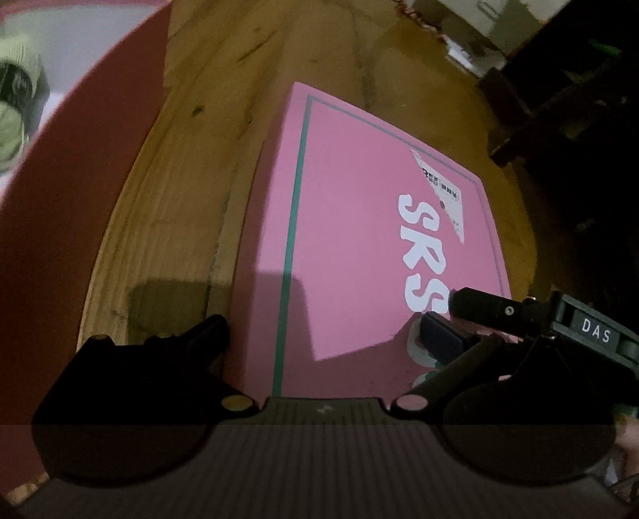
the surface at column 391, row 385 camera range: 13.2cm
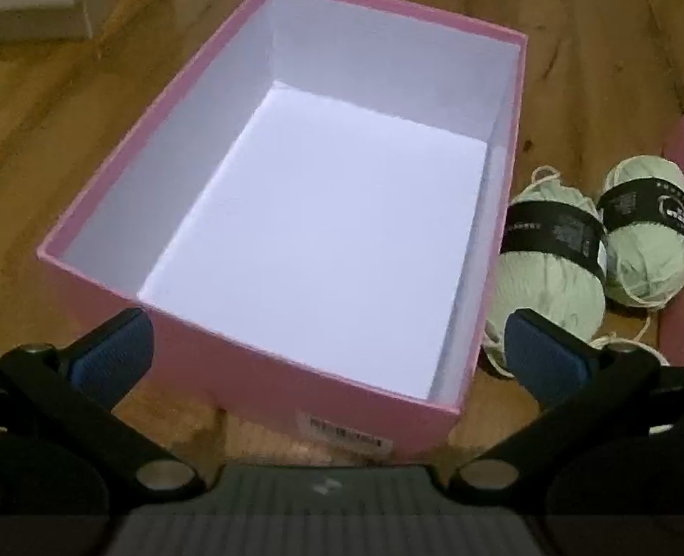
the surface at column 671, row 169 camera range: 34.3cm
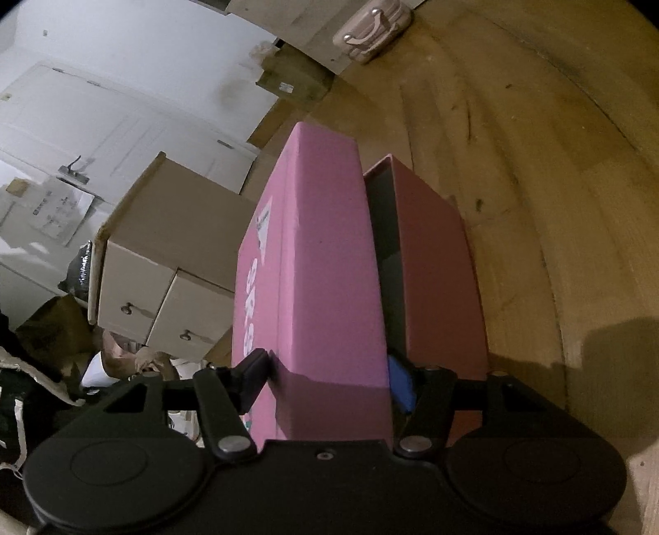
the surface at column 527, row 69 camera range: 26.8cm
